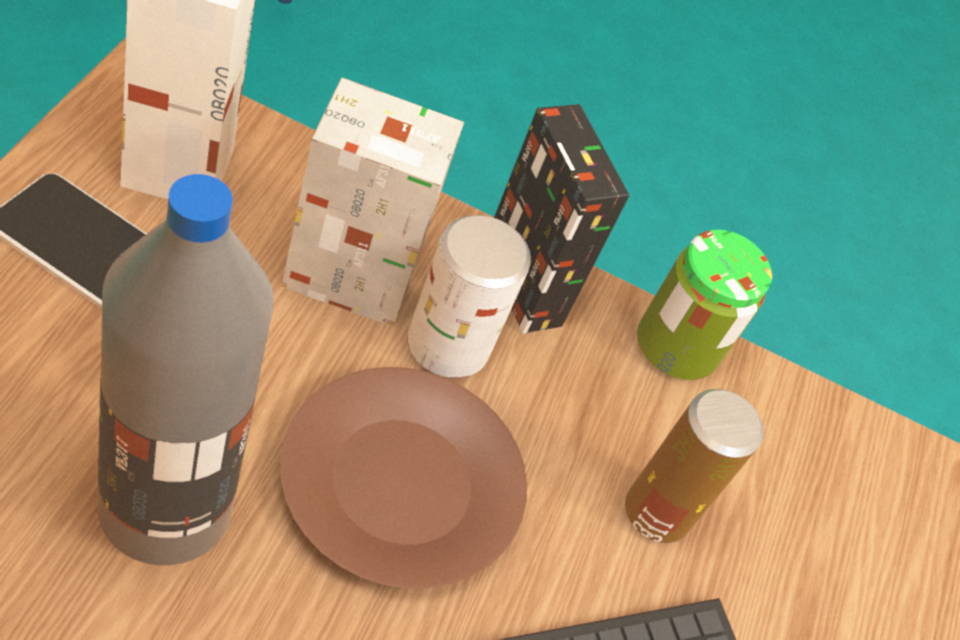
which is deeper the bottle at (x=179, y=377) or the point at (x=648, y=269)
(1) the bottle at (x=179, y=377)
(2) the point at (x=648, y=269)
2
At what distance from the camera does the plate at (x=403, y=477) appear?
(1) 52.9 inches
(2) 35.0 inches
2
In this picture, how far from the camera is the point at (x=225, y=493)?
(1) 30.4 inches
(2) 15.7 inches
1
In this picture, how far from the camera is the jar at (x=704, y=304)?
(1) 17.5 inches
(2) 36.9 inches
2
